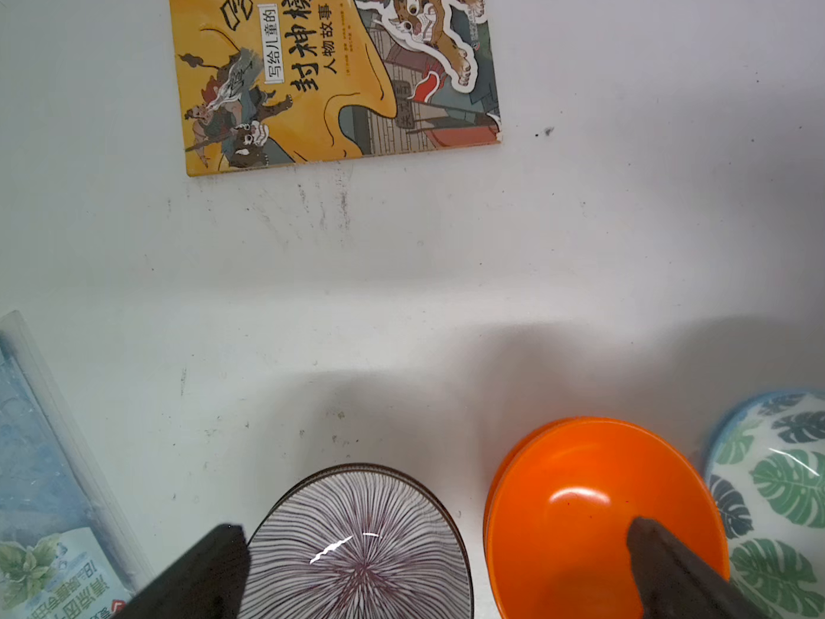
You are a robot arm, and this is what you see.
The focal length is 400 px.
Relative to the gripper's fingertips, the picture book is positioned 7.8 centimetres left, 11.1 centimetres up and 27.9 centimetres forward.
